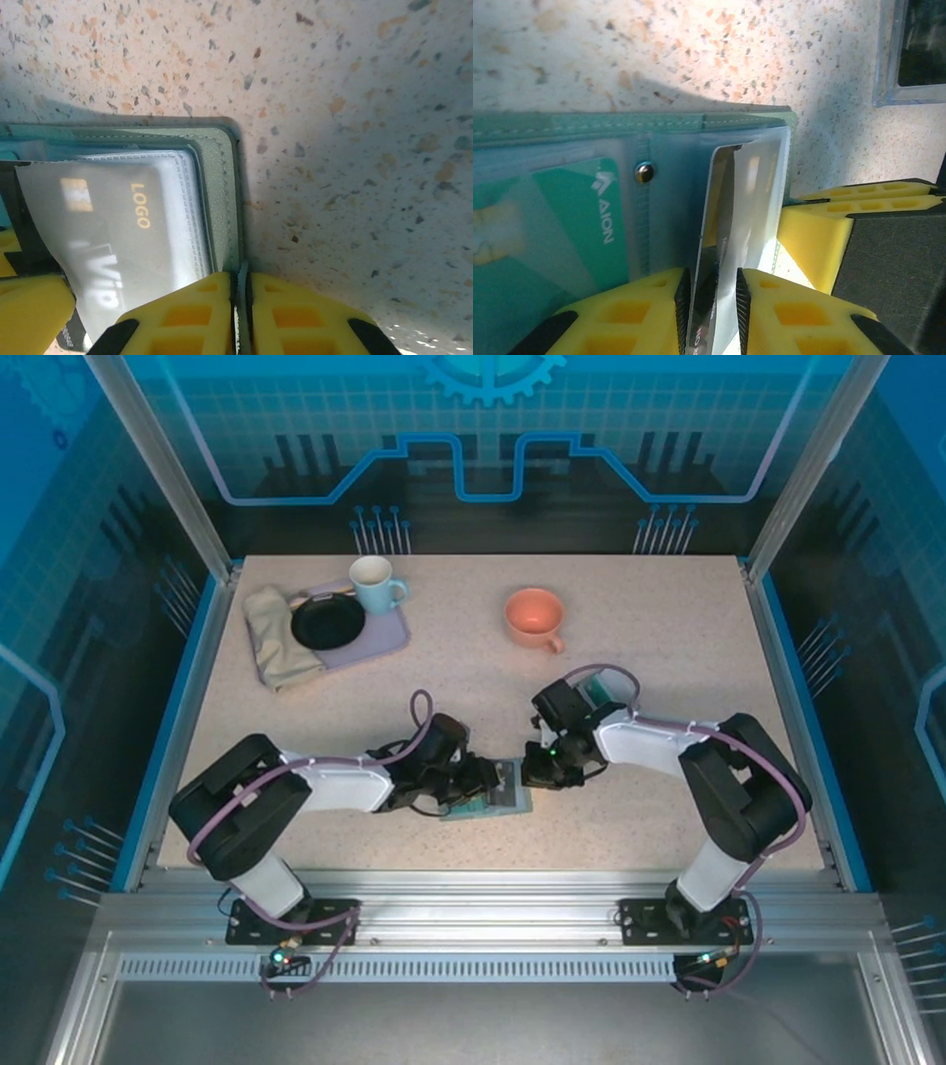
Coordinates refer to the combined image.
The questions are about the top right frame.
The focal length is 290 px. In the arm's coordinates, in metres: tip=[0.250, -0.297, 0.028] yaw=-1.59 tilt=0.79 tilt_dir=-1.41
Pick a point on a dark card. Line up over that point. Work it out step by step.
Dark card: pixel (721, 222)
Going straight down, the gripper lands at: (704, 276)
Error right in the image ~ 0.009 m
Error up in the image ~ 0.016 m
Image right, in the arm's axes = (cos(yaw), sin(yaw)) = (cos(-1.59), sin(-1.59)) = (-0.019, -1.000)
Image up, in the arm's axes = (-sin(yaw), cos(yaw)) = (1.000, -0.019)
Move = error right * image right + error up * image up = 0.009 * (-0.019, -1.000) + 0.016 * (1.000, -0.019) = (0.016, -0.009) m
Goal = tip + move = (0.250, -0.297) + (0.016, -0.009) = (0.266, -0.306) m
Length of the move = sqrt(0.016**2 + (-0.009)**2) = 0.018 m
Already lined up (within 0.02 m)? 0.018 < 0.02, so yes
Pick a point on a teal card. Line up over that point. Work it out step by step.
Teal card: pixel (576, 215)
Going straight down, the gripper lands at: (704, 276)
Error right in the image ~ -0.035 m
Error up in the image ~ 0.033 m
Image right, in the arm's axes = (cos(yaw), sin(yaw)) = (cos(-1.59), sin(-1.59)) = (-0.019, -1.000)
Image up, in the arm's axes = (-sin(yaw), cos(yaw)) = (1.000, -0.019)
Move = error right * image right + error up * image up = -0.035 * (-0.019, -1.000) + 0.033 * (1.000, -0.019) = (0.034, 0.034) m
Goal = tip + move = (0.250, -0.297) + (0.034, 0.034) = (0.284, -0.263) m
Length of the move = sqrt(0.034**2 + 0.034**2) = 0.048 m
Already lined up (within 0.02 m)? 0.048 >= 0.02, so no
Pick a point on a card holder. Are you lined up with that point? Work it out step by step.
Card holder: pixel (562, 126)
Going straight down, the gripper lands at: (704, 276)
Error right in the image ~ -0.032 m
Error up in the image ~ 0.052 m
Image right, in the arm's axes = (cos(yaw), sin(yaw)) = (cos(-1.59), sin(-1.59)) = (-0.019, -1.000)
Image up, in the arm's axes = (-sin(yaw), cos(yaw)) = (1.000, -0.019)
Move = error right * image right + error up * image up = -0.032 * (-0.019, -1.000) + 0.052 * (1.000, -0.019) = (0.053, 0.031) m
Goal = tip + move = (0.250, -0.297) + (0.053, 0.031) = (0.303, -0.266) m
Length of the move = sqrt(0.053**2 + 0.031**2) = 0.061 m
Lined up (within 0.02 m)? 0.061 >= 0.02, so no
